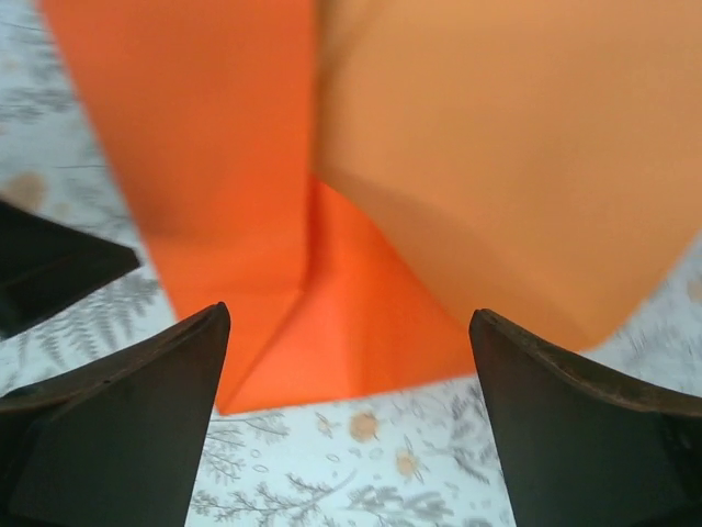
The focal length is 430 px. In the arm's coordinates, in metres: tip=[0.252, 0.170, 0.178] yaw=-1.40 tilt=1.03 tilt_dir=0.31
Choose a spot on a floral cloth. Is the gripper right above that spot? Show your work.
Floral cloth: at (403, 458)
Where the gripper would land: (402, 322)
Gap right in the picture ≈ -0.001 m
Gap up in the picture ≈ -0.093 m
Picture right, in the arm's axes = (cos(yaw), sin(yaw)) = (cos(-1.40), sin(-1.40)) = (0.170, -0.985)
Picture up, in the arm's axes = (-sin(yaw), cos(yaw)) = (0.985, 0.170)
Move = gap right × picture right + gap up × picture up = -0.001 × (0.170, -0.985) + (-0.093) × (0.985, 0.170) = (-0.092, -0.015) m
Target = tip + move = (0.252, 0.170) + (-0.092, -0.015) = (0.160, 0.155) m
Length of the move = √((-0.092)² + (-0.015)²) = 0.093 m
Lined up (within 0.02 m)? 0.093 ≥ 0.02, so no
